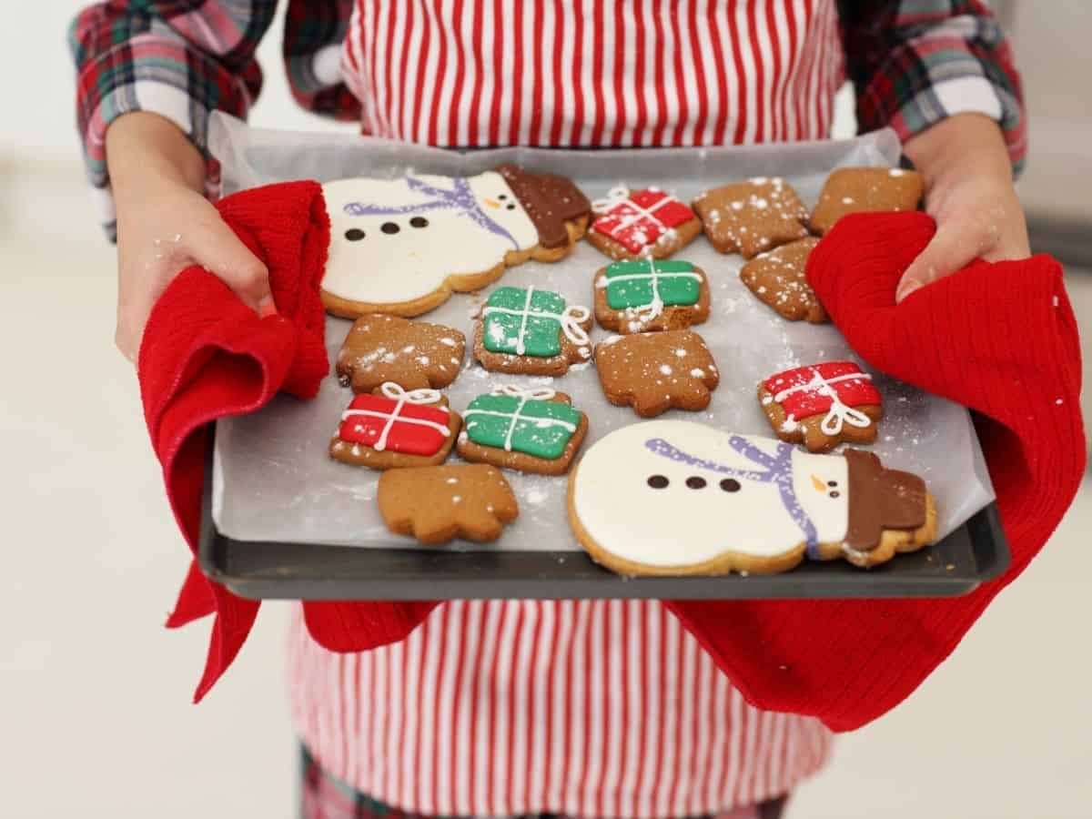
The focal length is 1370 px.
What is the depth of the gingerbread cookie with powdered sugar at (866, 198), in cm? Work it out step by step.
Opposite edges: (811, 213), (923, 183)
Physical size ≈ 6.9 cm
Size in the image = √((923 − 811)² + (213 − 183)²) = 116 px
Depth = focal length × physical size / size in the image = 1370 × 6.9 / 116 = 81.5 cm
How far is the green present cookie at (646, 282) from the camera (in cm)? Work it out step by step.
Opposite edges: (601, 286), (705, 280)
Physical size ≈ 5.8 cm
Size in the image = √((705 − 601)² + (286 − 280)²) = 104 px
Depth = focal length × physical size / size in the image = 1370 × 5.8 / 104 = 76.4 cm
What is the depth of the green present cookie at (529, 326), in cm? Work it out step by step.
Opposite edges: (481, 313), (587, 321)
Physical size ≈ 5.7 cm
Size in the image = √((587 − 481)² + (321 − 313)²) = 106 px
Depth = focal length × physical size / size in the image = 1370 × 5.7 / 106 = 73.7 cm
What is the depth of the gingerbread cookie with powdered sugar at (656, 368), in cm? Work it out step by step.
Opposite edges: (596, 372), (718, 372)
Physical size ≈ 6.3 cm
Size in the image = 718 − 596 = 122 px
Depth = focal length × physical size / size in the image = 1370 × 6.3 / 122 = 70.7 cm
